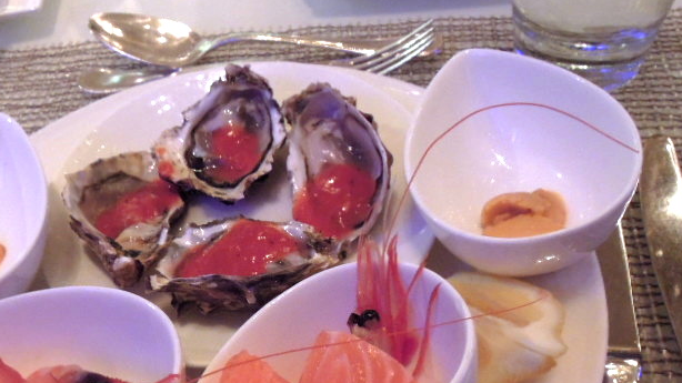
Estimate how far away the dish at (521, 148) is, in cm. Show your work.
Opposite edges: (404, 163), (642, 163)
Physical size across the view ≈ 9.0 cm
Size in the image = 642 - 404 = 238 px
Focal length ≈ 790 px
Distance = focal length × physical size / size in the image = 790 × 9.0 / 238 = 29.9 cm
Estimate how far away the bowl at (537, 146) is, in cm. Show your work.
Opposite edges: (404, 159), (642, 159)
Physical size across the view ≈ 9.0 cm
Size in the image = 642 - 404 = 238 px
Distance = focal length × physical size / size in the image = 790 × 9.0 / 238 = 29.9 cm
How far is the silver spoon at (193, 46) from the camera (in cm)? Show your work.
Opposite edges: (92, 16), (369, 54)
Physical size across the view ≈ 15.0 cm
Size in the image = √((369 - 92)² + (54 - 16)²) = 280 px
Distance = focal length × physical size / size in the image = 790 × 15.0 / 280 = 42.3 cm
